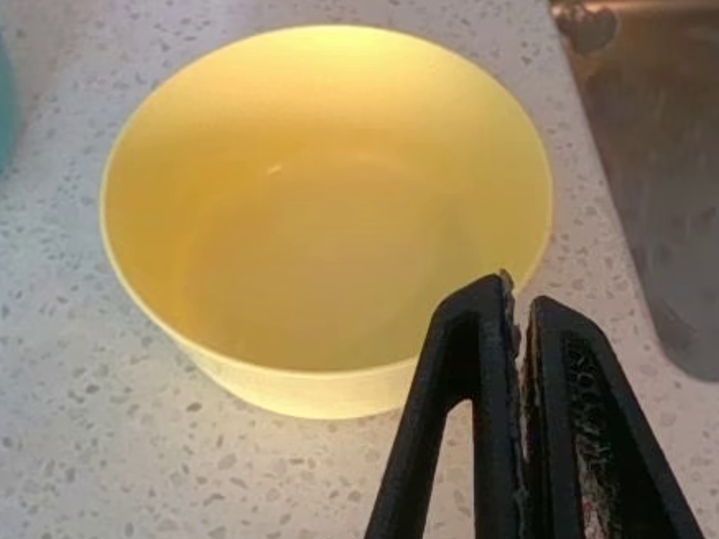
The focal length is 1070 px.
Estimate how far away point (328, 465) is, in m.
0.294
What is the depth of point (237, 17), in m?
0.381
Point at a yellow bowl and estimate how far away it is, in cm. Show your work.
Pixel: (324, 212)
Opposite edges: (178, 346), (469, 59)
Size in pixels = √((469 − 178)² + (346 − 59)²) = 409 px
Actual size ≈ 12.0 cm
Distance = focal length × actual size / size in pixels = 1070 × 12.0 / 409 = 31.4 cm
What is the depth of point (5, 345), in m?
0.313
